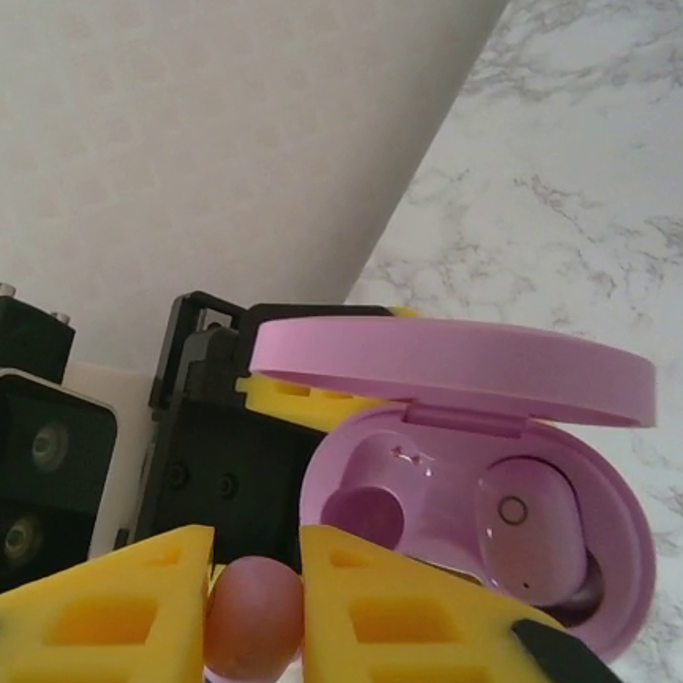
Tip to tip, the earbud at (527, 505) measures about 2.1 cm.
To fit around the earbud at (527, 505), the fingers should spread 1.5 cm.
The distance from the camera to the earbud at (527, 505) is 9.3 cm.
